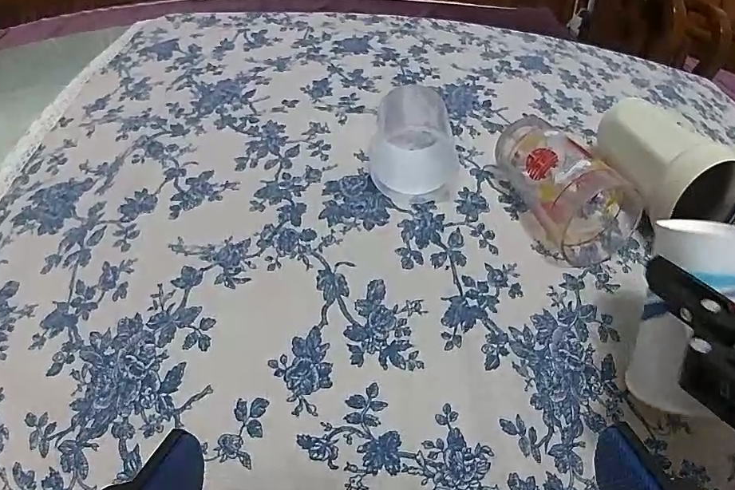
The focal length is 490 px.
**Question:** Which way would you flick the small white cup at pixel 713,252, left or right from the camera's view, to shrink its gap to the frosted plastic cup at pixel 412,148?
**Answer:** left

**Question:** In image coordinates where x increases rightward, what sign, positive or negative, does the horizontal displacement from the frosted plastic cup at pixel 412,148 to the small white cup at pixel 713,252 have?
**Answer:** positive

